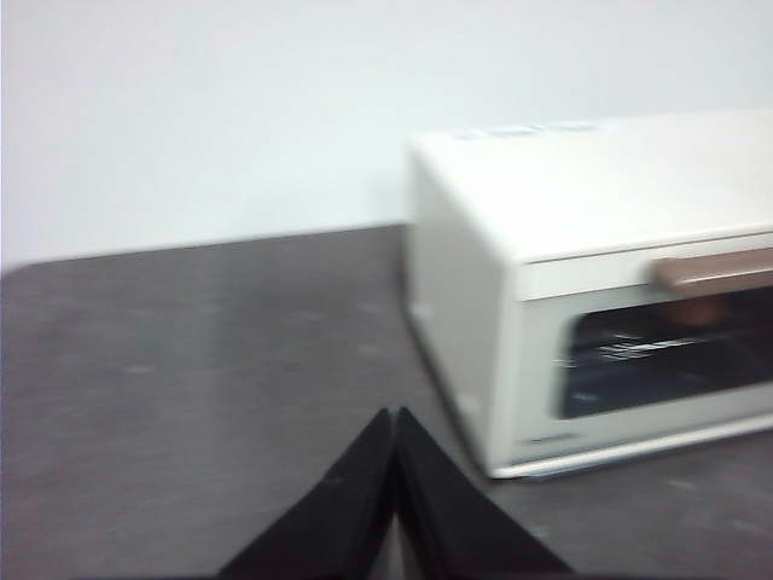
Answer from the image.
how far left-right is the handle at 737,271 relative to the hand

Right 17.7cm.

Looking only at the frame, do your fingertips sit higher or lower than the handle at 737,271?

Lower.

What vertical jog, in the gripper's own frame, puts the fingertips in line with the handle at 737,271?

Down 2.0cm.

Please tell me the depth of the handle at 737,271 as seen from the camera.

28.8cm.

